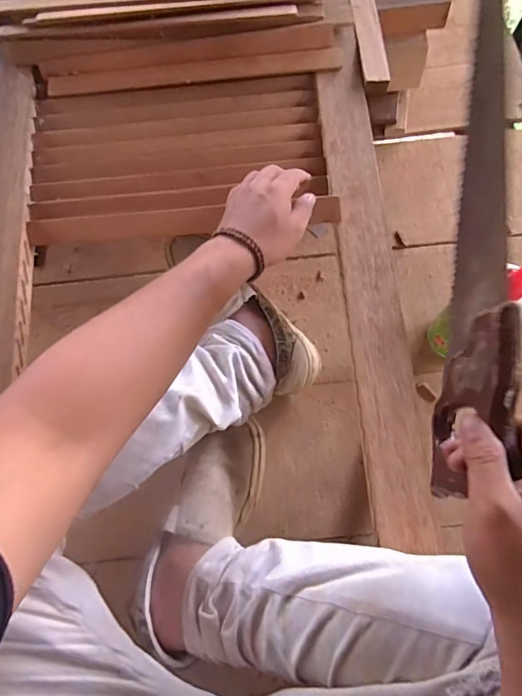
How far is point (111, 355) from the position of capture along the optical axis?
13.02 inches

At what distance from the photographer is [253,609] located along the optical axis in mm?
460

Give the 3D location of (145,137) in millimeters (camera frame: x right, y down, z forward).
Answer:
(-149, -273, 585)

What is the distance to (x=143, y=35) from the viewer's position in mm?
568

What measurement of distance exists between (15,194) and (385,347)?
0.486 meters

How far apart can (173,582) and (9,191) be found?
1.600ft

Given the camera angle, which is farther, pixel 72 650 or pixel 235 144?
pixel 235 144

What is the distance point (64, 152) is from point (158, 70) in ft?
0.538

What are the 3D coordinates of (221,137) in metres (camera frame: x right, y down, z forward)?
(-0.051, -0.274, 0.590)

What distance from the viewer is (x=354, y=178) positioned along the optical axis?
22.28 inches

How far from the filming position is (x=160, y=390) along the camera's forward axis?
37.8 cm

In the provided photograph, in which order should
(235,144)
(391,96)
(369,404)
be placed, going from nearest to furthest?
1. (369,404)
2. (235,144)
3. (391,96)

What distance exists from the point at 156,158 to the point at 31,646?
1.665 feet

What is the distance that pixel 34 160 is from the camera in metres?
0.585

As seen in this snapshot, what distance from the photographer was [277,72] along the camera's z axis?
598 millimetres

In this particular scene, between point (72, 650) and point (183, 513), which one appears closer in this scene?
point (72, 650)

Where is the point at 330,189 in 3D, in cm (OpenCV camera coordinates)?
(8.5, -19.6, 57.0)

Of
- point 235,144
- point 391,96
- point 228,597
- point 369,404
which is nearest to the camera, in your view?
point 228,597

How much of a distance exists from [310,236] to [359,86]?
0.219m

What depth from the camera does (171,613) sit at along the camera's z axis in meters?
0.501

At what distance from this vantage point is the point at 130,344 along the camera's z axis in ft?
1.122

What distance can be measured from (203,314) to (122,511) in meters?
0.370

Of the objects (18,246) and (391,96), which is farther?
(391,96)
